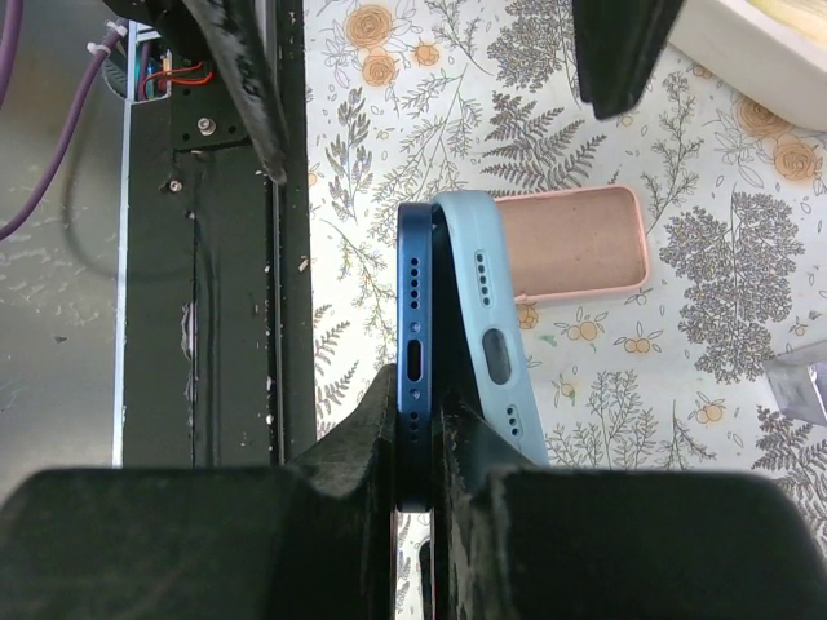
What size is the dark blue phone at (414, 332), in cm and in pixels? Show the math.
Real size ≈ 6.6 cm
Edge pixels: (414, 203), (414, 510)
Apparent size = 510 - 203 = 307 px
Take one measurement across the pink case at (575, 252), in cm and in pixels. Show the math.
Real size ≈ 7.7 cm
Edge pixels: (568, 189), (580, 296)
Apparent size = √((580 - 568)² + (296 - 189)²) = 108 px
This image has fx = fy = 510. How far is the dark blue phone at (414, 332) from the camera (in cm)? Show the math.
Distance from the camera = focal length · real size / apparent size = 510 · 6.6 / 307 = 11.0 cm
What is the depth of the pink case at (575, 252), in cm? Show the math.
Distance from the camera = focal length · real size / apparent size = 510 · 7.7 / 108 = 36.4 cm
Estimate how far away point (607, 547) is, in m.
0.031
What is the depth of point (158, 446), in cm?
37.7
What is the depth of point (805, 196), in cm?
33.8
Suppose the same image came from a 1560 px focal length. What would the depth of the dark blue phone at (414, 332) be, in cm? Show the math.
Distance from the camera = focal length · real size / apparent size = 1560 · 6.6 / 307 = 33.5 cm
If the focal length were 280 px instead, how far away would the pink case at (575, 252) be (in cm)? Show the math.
Distance from the camera = focal length · real size / apparent size = 280 · 7.7 / 108 = 20.0 cm
